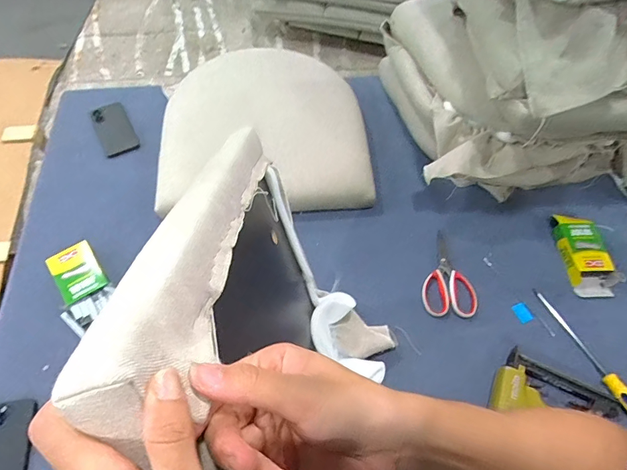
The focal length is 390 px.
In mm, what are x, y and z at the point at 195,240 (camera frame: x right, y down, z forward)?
(-86, 4, 288)

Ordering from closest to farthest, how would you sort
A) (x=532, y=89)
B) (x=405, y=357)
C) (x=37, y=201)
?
(x=532, y=89) → (x=405, y=357) → (x=37, y=201)

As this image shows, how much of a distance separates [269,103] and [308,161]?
0.153 meters

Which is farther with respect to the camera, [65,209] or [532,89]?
[65,209]

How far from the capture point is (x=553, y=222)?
2.697 ft

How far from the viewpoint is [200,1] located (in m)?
2.433

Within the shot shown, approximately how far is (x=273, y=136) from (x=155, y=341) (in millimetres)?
675

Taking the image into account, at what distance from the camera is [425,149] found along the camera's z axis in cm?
93.1

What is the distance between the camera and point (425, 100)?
0.835 meters

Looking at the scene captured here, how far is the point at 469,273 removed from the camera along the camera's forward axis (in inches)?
30.79

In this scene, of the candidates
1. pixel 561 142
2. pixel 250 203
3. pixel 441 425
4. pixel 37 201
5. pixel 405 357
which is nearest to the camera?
pixel 441 425

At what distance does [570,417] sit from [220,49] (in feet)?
7.943

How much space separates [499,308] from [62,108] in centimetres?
108.9

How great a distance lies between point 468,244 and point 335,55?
1773 mm

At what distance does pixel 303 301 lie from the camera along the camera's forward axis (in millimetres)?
616

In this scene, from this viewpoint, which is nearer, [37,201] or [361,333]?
[361,333]

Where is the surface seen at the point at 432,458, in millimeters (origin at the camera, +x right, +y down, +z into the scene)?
(74, 140, 246)

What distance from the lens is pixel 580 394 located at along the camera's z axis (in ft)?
2.176

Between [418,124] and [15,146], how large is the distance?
3.048ft

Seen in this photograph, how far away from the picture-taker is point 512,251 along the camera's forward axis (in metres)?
0.814

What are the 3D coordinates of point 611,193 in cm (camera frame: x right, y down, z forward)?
(64.9, -9.1, 85.8)

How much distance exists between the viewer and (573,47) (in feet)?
1.865

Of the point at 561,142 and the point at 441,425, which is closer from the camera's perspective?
the point at 441,425
